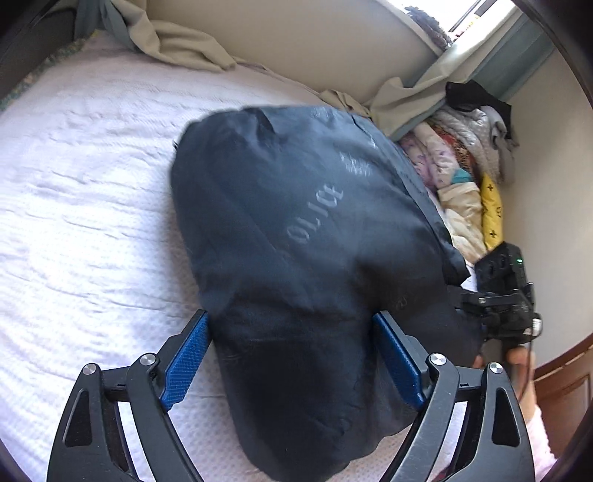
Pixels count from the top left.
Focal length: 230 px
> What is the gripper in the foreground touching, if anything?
Its fingers appear to be touching the large dark fabric bundle.
> The point at (397,291) nearer to the lens than the point at (395,330)? Return a boolean.
False
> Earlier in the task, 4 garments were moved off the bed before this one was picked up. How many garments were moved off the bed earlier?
Earlier, 4 garments were moved off the bed.
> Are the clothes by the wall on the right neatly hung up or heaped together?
They are heaped together in a pile.
> Which has the lower depth value, the point at (226,215) or the big black puffer jacket at (303,260)?
big black puffer jacket at (303,260)
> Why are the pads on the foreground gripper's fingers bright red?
They're blue, not red.
> From the camera's point of view, is the point at (128,411) or the point at (126,201) farther away?
point at (126,201)
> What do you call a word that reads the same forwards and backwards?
A word that reads the same in both directions is called a palindrome.
